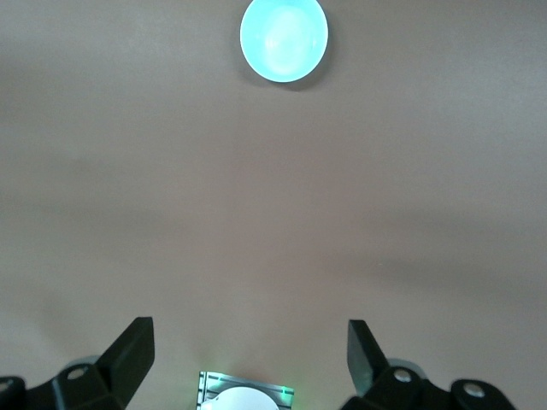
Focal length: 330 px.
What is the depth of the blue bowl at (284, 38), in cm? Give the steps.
Physical size: about 12.0 cm
Edges: (240, 41), (326, 41)
Size in pixels = 326 - 240 = 86 px
Distance from the camera = focal length * physical size / size in pixels = 330 * 12.0 / 86 = 46.0 cm
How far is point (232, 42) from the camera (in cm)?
49.7
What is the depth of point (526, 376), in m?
0.604
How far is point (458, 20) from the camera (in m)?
0.460
